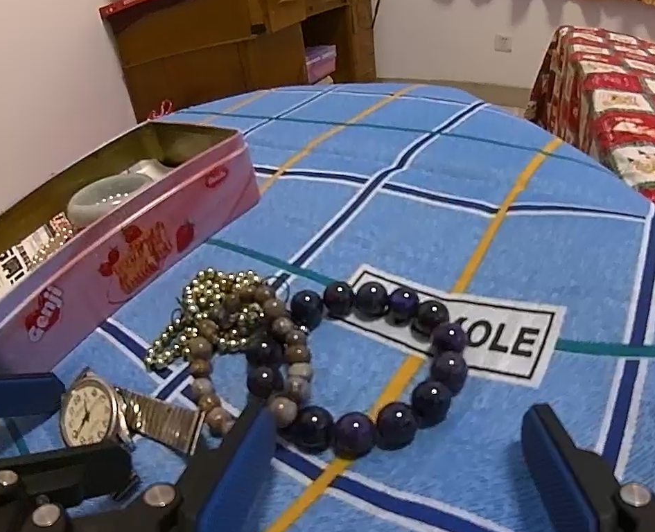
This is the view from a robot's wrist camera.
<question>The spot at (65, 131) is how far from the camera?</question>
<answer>I'd say 1.162 metres.</answer>
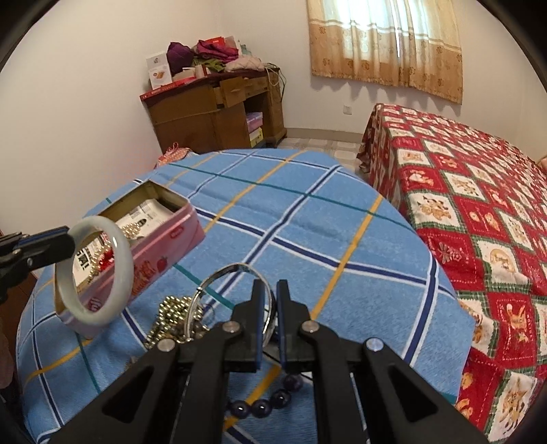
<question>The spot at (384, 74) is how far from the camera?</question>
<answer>I'd say 1.216 metres.</answer>
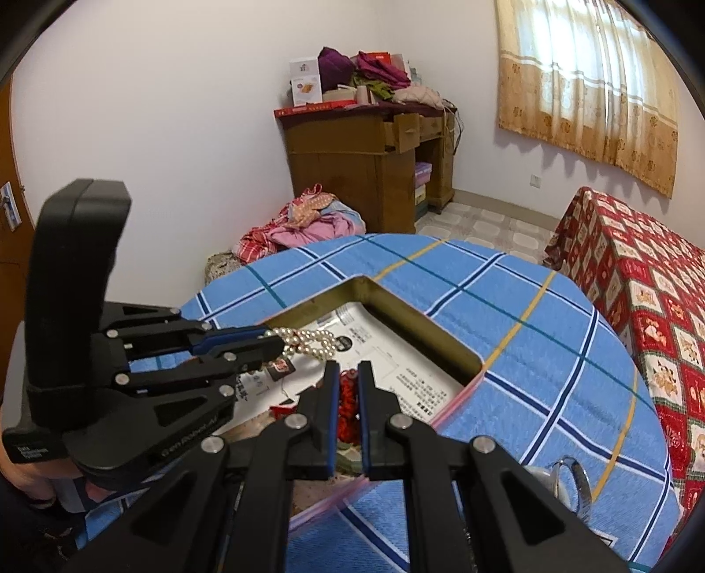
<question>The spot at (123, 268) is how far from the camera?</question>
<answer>I'd say 0.810 metres.</answer>
